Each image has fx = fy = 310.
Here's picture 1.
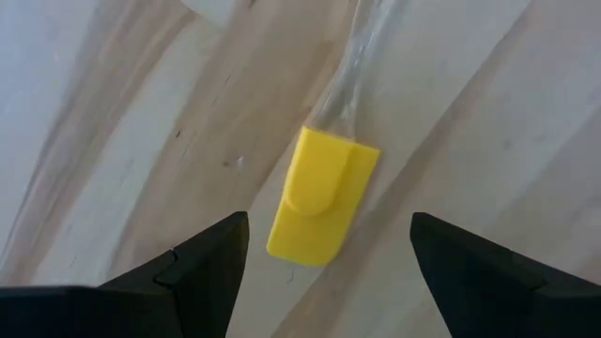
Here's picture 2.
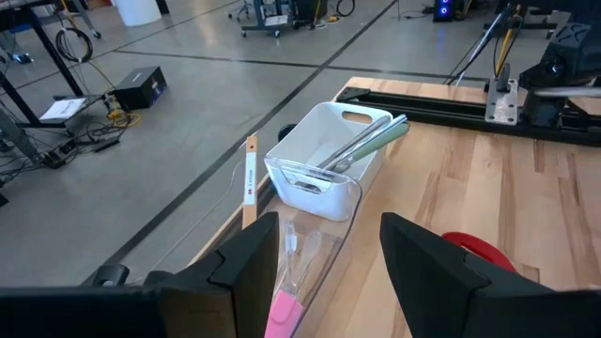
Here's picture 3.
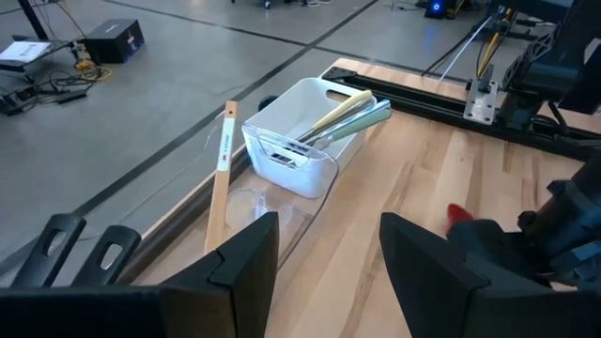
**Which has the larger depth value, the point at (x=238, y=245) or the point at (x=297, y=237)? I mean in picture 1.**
The farther one is the point at (x=297, y=237).

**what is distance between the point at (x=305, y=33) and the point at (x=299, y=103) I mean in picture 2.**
About 187.6 centimetres apart.

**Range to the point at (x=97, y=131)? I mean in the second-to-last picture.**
Looks like 257.1 centimetres.

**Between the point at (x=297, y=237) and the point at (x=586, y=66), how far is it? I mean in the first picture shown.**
I'd say 12.8 centimetres.

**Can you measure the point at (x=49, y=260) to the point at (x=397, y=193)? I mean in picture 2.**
I'd say 193.4 centimetres.

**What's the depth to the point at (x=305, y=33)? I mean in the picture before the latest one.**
399.6 centimetres from the camera.

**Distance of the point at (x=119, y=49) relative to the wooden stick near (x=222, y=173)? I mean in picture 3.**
Around 291.0 centimetres.

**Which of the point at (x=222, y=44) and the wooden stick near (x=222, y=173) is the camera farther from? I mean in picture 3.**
My answer is the point at (x=222, y=44).

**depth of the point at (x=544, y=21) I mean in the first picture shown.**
The camera is 10.7 centimetres from the point at (x=544, y=21).

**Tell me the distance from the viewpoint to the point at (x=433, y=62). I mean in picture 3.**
The point at (x=433, y=62) sits about 282.7 centimetres away.

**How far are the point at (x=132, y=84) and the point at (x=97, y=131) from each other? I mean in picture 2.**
I get 55.1 centimetres.

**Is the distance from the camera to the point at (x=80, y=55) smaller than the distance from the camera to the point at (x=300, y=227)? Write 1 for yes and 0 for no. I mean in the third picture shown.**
0

